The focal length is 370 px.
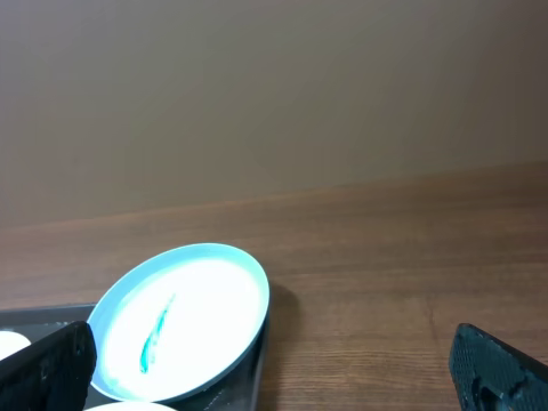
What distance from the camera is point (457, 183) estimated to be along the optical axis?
546mm

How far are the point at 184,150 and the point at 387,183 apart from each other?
335 mm

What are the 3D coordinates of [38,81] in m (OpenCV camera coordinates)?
(-0.377, -0.198, 0.586)

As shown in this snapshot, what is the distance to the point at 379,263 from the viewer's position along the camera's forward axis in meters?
0.41

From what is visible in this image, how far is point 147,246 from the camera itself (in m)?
0.55

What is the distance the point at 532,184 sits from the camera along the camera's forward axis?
502 mm

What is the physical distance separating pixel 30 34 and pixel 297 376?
610mm

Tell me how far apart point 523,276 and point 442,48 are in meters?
0.32

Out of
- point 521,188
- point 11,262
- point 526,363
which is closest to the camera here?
point 526,363

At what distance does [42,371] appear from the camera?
0.07 meters

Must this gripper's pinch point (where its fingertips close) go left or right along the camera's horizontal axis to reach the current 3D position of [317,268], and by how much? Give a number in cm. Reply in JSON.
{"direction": "right", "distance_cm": 5.1}

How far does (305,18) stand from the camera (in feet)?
1.66

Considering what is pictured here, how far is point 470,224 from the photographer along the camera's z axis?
44.7 centimetres

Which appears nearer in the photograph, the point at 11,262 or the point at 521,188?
the point at 521,188

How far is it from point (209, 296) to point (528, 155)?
514 millimetres

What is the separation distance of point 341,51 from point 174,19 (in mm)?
243

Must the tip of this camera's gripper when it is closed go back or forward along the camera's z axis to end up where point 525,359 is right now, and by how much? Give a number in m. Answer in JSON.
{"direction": "back", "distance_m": 0.023}

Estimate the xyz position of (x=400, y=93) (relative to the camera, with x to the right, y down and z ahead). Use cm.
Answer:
(18.4, -16.4, 53.7)

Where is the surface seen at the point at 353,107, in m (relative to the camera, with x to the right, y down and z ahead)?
(0.119, -0.146, 0.554)

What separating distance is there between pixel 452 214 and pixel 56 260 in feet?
1.89

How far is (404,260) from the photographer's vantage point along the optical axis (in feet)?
1.35

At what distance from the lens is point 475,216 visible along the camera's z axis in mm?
461

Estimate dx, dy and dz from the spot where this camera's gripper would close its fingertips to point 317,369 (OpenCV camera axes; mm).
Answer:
(36, 100, 208)

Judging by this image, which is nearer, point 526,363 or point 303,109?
point 526,363

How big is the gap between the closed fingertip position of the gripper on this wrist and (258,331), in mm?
227

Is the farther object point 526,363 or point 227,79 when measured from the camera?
point 227,79

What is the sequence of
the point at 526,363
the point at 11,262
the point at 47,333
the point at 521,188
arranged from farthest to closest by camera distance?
the point at 11,262
the point at 521,188
the point at 47,333
the point at 526,363
